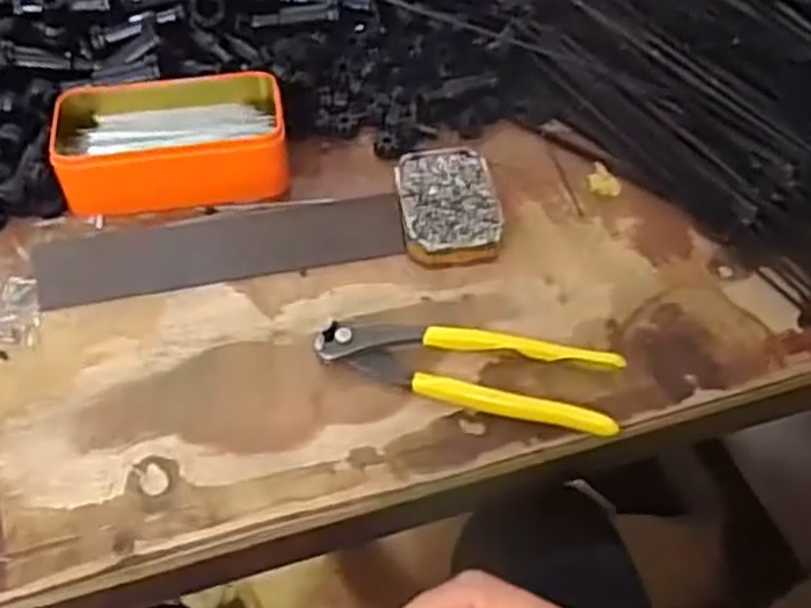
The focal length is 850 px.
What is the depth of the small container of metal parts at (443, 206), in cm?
53.4
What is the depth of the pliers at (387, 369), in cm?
46.2
